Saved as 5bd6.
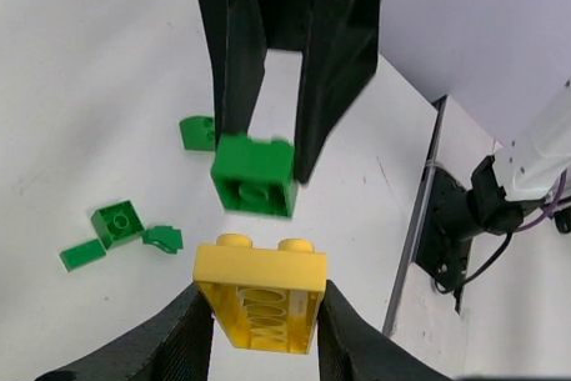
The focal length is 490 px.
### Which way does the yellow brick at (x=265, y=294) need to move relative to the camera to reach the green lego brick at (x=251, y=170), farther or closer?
farther

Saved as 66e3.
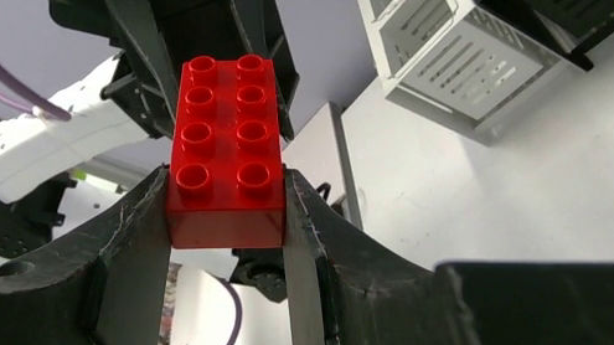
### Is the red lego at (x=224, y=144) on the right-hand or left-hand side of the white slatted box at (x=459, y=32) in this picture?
left

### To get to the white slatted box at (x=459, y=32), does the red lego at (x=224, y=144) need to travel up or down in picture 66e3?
up

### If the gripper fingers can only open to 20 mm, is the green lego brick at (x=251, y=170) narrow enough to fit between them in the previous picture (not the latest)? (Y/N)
N

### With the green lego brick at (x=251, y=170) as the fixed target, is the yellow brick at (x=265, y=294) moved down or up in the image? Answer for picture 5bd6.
up

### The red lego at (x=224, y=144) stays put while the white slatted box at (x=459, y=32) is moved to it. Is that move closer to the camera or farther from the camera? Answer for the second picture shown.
closer

